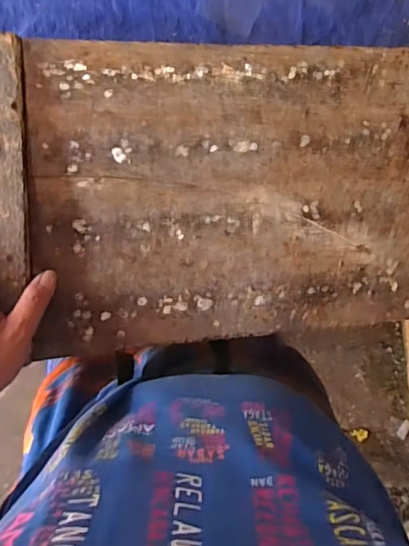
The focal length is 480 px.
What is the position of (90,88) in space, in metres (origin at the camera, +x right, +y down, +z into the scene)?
(-0.109, -0.183, 0.446)

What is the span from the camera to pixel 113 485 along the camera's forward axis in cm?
30.7

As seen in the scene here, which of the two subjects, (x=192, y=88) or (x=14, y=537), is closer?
(x=14, y=537)

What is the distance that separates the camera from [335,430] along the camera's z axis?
1.405ft

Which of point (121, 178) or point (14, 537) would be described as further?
point (121, 178)

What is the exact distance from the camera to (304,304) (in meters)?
0.490

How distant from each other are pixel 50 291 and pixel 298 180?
10.15 inches

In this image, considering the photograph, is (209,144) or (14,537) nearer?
(14,537)

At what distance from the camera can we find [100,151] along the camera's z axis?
0.455 m

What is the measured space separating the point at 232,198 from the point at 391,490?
1.233 metres

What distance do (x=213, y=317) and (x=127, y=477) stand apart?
7.57 inches

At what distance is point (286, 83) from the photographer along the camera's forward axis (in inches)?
18.14

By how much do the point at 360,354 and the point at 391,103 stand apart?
1.089 m

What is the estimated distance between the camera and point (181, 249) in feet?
1.556

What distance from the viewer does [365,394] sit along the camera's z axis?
4.743ft

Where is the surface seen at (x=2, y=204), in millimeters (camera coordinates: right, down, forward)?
(-176, -67, 435)

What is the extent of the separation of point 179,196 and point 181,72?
4.90 inches

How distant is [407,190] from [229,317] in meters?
0.234

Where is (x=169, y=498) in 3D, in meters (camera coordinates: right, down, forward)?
(-0.018, 0.122, 0.302)

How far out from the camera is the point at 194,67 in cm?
45.3

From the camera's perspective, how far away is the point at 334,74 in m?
0.464
